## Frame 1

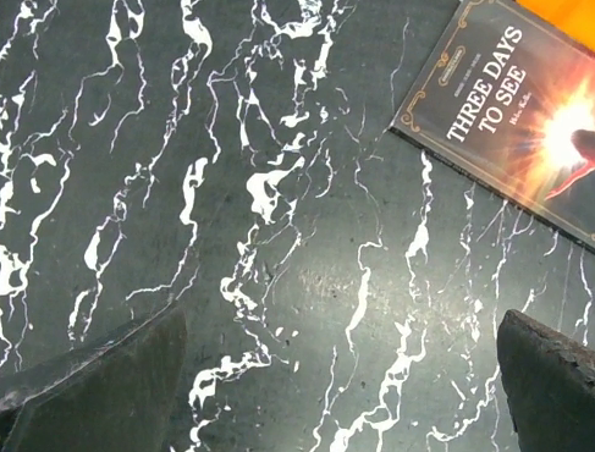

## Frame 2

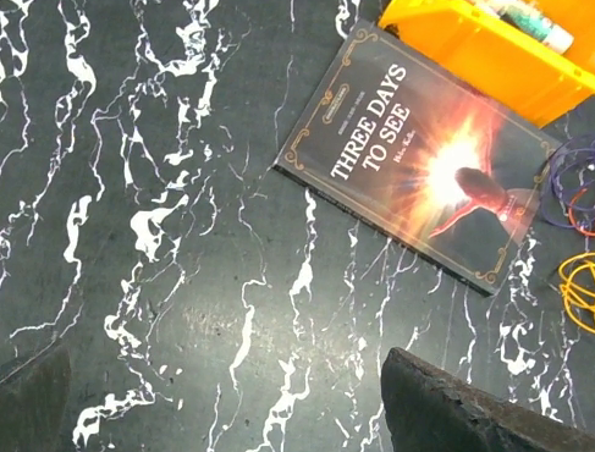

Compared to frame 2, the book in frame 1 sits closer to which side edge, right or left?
right
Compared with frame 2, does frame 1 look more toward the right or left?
left
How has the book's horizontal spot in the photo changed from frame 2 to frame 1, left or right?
right
